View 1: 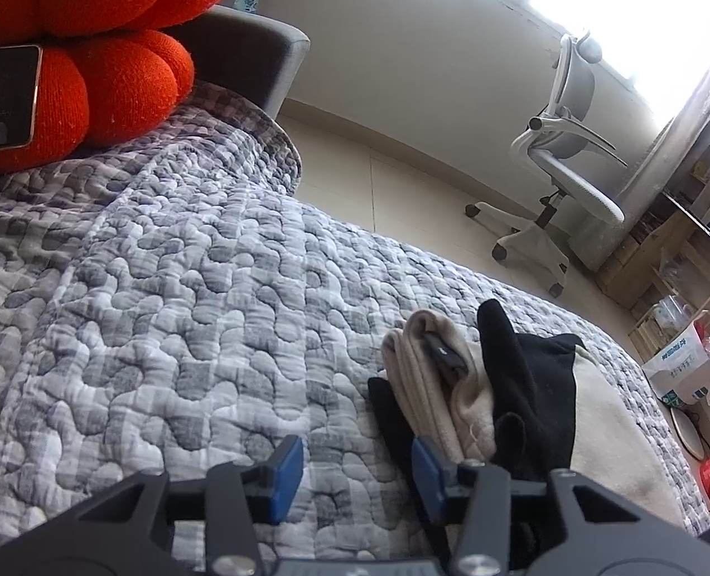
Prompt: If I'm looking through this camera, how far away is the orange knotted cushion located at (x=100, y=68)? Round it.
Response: 1 foot.

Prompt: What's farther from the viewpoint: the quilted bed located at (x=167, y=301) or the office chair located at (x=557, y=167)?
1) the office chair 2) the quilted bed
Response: 1)

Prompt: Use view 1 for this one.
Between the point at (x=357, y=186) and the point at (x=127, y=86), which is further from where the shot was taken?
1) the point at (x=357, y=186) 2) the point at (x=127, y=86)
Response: 1)

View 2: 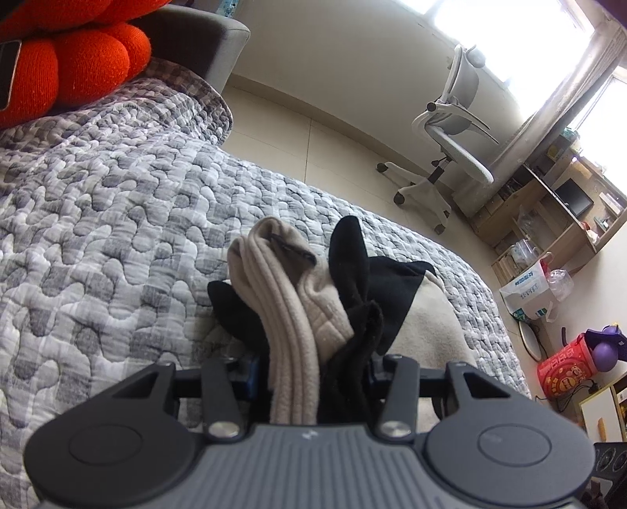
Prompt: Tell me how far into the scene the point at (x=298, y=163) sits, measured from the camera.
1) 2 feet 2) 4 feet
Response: 2)

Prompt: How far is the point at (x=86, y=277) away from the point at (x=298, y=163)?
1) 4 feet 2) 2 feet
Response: 1)

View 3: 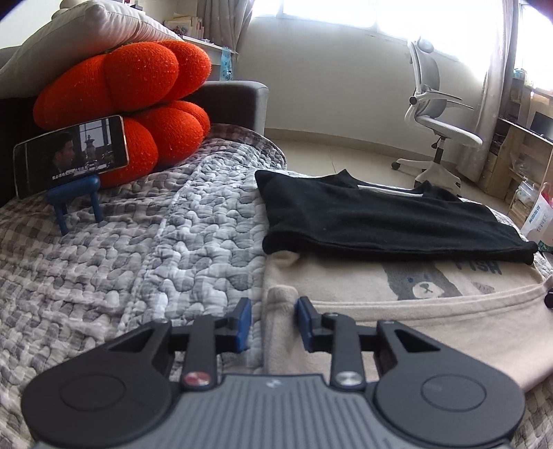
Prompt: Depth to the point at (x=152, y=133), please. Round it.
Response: 1 foot.

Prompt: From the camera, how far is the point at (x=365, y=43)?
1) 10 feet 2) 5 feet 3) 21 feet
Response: 2)

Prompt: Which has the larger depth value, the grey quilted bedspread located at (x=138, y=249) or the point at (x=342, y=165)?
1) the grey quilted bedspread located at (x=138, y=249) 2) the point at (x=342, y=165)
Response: 2)

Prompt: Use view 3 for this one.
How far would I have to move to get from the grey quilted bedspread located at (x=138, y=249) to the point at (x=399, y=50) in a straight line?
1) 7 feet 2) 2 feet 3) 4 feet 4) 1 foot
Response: 1)

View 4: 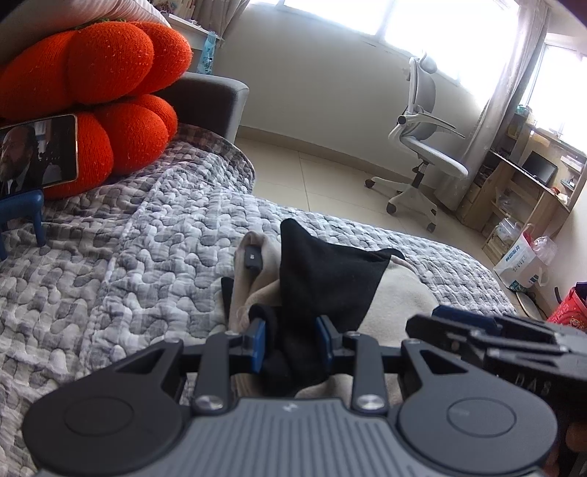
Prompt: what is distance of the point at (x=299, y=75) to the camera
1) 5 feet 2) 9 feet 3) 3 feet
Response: 1)

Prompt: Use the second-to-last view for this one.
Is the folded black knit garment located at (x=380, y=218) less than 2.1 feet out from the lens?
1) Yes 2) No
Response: 1)

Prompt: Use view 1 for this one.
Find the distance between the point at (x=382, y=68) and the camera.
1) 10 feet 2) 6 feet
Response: 2)

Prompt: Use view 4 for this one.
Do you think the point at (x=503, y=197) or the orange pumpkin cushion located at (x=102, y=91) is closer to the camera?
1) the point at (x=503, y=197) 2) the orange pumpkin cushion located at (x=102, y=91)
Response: 2)

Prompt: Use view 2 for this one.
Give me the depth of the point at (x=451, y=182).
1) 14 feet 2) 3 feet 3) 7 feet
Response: 3)

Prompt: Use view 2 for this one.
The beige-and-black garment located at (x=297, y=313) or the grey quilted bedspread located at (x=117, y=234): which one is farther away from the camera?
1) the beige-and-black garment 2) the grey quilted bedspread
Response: 2)

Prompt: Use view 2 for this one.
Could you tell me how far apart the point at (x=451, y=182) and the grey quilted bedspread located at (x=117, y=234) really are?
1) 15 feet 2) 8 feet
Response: 2)

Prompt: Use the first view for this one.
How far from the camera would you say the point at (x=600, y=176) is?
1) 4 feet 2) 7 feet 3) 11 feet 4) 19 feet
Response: 2)

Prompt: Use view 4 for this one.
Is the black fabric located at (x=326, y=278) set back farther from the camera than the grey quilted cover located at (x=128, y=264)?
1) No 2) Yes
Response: 1)

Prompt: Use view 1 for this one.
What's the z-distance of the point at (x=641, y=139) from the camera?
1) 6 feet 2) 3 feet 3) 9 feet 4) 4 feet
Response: 1)

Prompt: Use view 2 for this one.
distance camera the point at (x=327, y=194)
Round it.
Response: 1 foot.

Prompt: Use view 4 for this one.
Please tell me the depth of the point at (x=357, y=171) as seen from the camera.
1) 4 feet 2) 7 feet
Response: 2)

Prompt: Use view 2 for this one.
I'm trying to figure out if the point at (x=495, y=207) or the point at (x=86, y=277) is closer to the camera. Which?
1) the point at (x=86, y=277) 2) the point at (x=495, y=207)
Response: 1)

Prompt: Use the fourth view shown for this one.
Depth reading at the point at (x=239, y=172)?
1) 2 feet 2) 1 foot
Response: 1)

